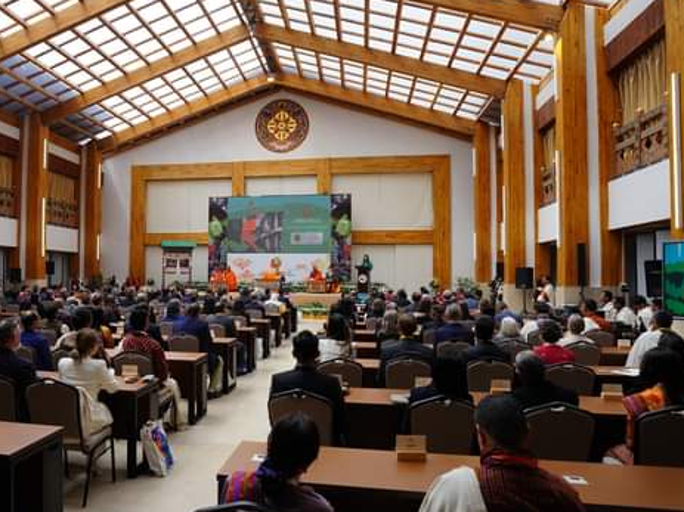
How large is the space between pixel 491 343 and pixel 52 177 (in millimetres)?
18270

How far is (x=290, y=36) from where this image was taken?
1657cm

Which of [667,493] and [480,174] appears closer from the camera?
[667,493]

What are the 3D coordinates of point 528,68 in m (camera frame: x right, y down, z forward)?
(4.37, -4.47, 14.76)

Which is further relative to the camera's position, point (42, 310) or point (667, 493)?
point (42, 310)

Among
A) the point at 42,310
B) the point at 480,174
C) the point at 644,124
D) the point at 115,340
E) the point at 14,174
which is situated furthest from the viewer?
the point at 480,174

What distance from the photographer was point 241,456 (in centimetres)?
249

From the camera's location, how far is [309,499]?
177 cm

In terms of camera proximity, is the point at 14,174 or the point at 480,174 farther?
the point at 480,174

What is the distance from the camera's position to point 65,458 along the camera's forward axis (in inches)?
162

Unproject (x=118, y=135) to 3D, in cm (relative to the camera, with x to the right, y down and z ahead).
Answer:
(-841, -457, 2124)

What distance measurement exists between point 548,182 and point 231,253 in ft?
36.6

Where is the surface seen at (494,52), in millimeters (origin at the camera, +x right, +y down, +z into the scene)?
(3509, -4783, 14423)

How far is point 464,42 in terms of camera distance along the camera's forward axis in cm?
1422

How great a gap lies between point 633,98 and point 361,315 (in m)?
6.43

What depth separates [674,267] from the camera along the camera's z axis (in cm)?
726

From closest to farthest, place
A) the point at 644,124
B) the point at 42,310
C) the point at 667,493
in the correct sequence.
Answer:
the point at 667,493 → the point at 42,310 → the point at 644,124

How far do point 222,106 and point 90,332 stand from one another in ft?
63.1

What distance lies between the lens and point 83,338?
12.6 feet

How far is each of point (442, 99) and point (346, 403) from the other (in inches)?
646

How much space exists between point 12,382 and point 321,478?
240 centimetres

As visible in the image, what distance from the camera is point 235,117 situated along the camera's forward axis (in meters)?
22.0

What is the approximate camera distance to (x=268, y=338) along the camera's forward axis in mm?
10052
